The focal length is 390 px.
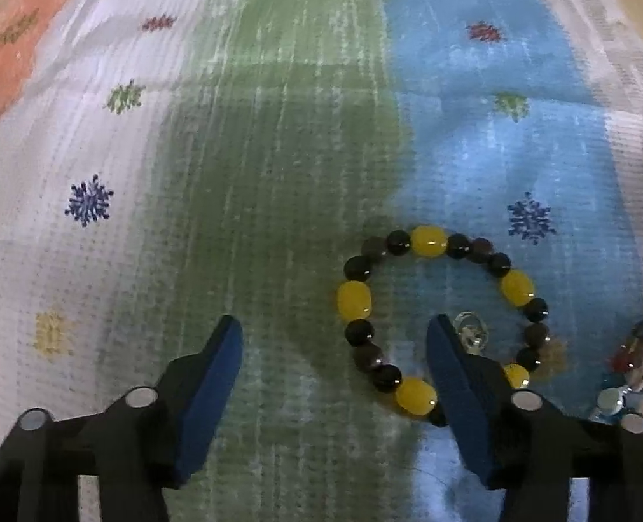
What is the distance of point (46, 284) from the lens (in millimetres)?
129

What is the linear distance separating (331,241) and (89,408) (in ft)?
0.360

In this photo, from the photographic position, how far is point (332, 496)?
11.2 cm

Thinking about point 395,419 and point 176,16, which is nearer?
point 395,419

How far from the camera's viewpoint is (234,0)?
0.600 feet

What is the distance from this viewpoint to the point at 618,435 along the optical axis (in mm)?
59

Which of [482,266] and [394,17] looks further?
[394,17]

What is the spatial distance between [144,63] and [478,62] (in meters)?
0.173

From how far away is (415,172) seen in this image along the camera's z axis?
0.153 m

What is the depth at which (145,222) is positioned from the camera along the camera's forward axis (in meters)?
0.142

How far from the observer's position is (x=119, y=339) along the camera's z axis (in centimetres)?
12.5

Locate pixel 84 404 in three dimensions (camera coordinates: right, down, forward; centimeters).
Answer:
(-8.5, 5.3, 11.6)

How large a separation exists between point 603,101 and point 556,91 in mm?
34

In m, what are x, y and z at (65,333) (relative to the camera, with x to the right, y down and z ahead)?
(-0.097, 0.029, 0.124)

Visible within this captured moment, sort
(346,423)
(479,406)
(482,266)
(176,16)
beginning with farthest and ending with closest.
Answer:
1. (176,16)
2. (482,266)
3. (346,423)
4. (479,406)

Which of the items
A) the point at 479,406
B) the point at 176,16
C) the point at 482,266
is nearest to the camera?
the point at 479,406

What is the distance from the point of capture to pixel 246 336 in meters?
0.130

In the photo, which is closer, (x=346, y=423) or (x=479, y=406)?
(x=479, y=406)

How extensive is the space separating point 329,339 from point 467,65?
14.9 centimetres

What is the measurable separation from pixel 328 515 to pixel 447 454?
0.045 meters

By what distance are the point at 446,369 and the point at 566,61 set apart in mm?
197

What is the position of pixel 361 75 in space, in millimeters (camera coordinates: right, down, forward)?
(18, -86, 167)

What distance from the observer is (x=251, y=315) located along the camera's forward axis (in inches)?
5.24
